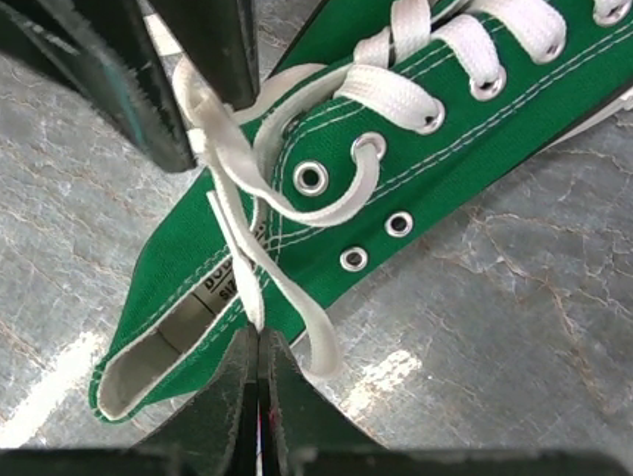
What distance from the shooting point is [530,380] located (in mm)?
211

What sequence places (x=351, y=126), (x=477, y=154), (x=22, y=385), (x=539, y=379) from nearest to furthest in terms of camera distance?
(x=351, y=126)
(x=477, y=154)
(x=539, y=379)
(x=22, y=385)

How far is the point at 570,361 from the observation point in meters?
0.206

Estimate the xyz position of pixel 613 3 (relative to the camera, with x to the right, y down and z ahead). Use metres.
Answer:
(0.070, -0.056, 0.145)

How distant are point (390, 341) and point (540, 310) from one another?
0.054 metres

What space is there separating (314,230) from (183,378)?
6.3 cm

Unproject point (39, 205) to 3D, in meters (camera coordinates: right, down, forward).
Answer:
(-0.126, -0.015, 0.252)

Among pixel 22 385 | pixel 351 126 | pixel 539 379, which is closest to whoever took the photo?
pixel 351 126

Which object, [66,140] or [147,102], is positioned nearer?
[147,102]

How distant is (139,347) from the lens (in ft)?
0.562

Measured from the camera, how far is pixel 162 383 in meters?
0.172

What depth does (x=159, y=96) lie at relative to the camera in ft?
0.372

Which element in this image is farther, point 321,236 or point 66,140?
point 66,140

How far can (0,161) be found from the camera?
0.254m

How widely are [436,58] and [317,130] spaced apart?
3.4cm

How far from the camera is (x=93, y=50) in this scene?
0.096 meters

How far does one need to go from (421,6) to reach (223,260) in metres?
0.090

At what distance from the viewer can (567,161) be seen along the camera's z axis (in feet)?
0.648

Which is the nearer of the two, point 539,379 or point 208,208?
point 208,208

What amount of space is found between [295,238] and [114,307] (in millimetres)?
127

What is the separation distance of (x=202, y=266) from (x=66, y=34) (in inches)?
3.82

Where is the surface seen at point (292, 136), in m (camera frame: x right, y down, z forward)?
(-0.007, -0.027, 0.154)

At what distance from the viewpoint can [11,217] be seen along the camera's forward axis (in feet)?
0.845
